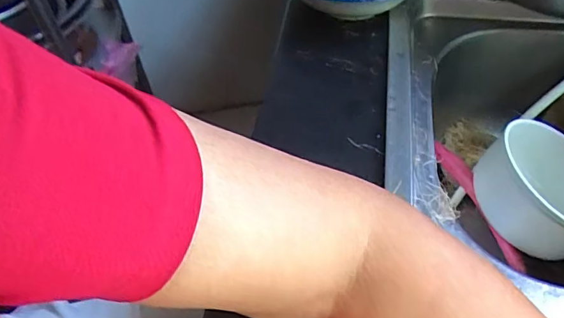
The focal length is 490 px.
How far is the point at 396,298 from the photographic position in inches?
8.34

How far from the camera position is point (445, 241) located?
8.75 inches

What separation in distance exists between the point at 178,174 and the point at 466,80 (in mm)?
402

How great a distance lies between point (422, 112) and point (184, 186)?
256 mm

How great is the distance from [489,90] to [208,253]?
415 mm

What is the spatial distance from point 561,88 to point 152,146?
42.3 centimetres

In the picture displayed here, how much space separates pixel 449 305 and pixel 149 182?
0.135 meters

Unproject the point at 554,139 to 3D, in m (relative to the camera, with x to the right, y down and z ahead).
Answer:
(0.261, -0.018, 0.435)

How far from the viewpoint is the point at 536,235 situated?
0.392 meters

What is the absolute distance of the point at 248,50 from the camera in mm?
643

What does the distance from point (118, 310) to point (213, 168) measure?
323 millimetres

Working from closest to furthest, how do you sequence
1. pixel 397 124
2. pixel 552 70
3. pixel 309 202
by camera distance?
1. pixel 309 202
2. pixel 397 124
3. pixel 552 70

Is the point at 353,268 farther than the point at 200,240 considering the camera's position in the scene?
Yes

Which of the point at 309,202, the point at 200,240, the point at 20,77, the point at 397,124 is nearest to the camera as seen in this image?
the point at 20,77

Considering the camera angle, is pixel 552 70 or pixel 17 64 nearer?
pixel 17 64

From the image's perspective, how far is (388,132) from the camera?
1.157ft

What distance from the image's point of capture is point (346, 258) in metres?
0.214

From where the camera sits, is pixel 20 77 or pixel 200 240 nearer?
pixel 20 77

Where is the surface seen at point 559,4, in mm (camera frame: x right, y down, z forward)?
(259, -145, 418)

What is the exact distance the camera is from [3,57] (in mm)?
160

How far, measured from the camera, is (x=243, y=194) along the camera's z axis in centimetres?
19.4

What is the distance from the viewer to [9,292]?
0.580 feet

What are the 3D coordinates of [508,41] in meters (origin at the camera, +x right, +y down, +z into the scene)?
(0.226, -0.118, 0.456)
